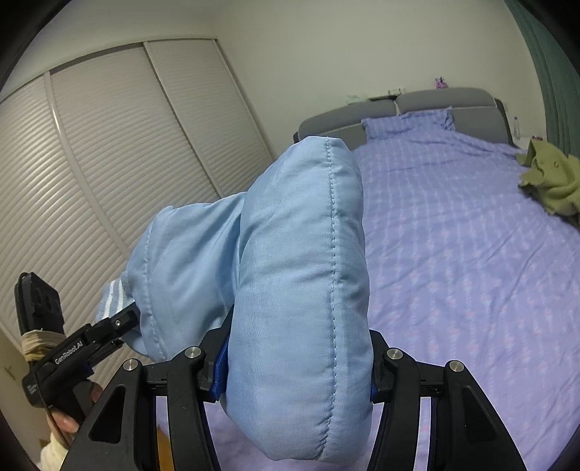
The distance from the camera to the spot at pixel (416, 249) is 61.4 cm.
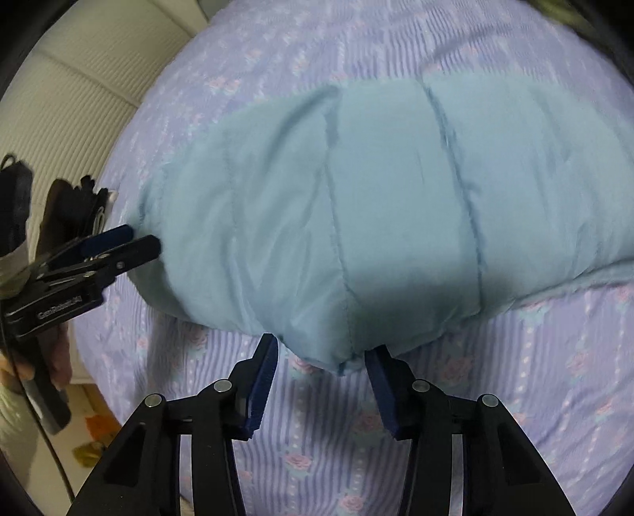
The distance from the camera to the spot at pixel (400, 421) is 6.4 cm.
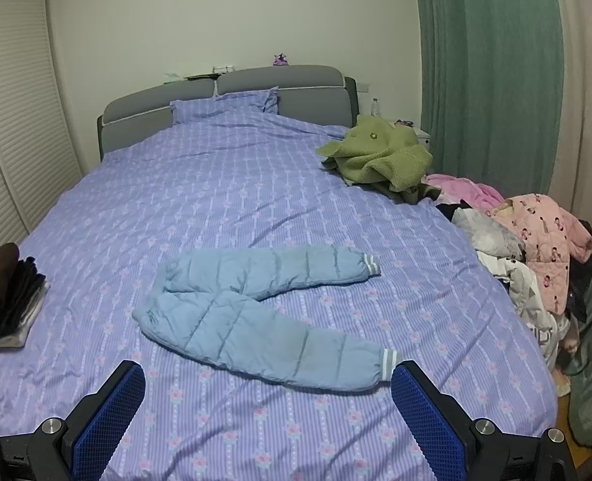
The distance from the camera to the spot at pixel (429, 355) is 50.7 cm.
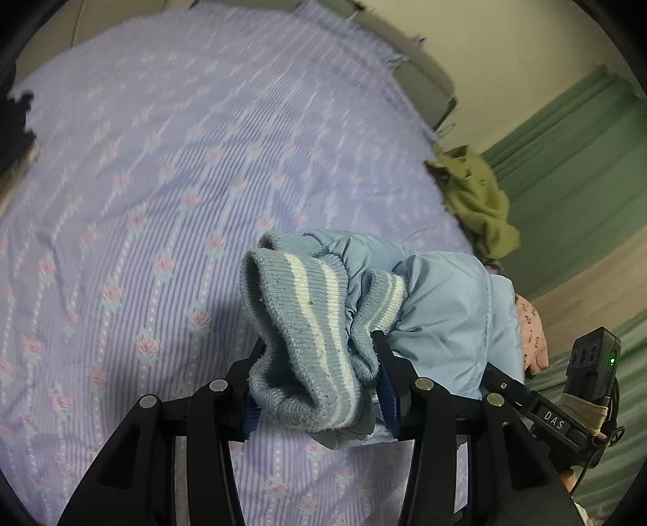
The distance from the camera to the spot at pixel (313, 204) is 37.9 cm.
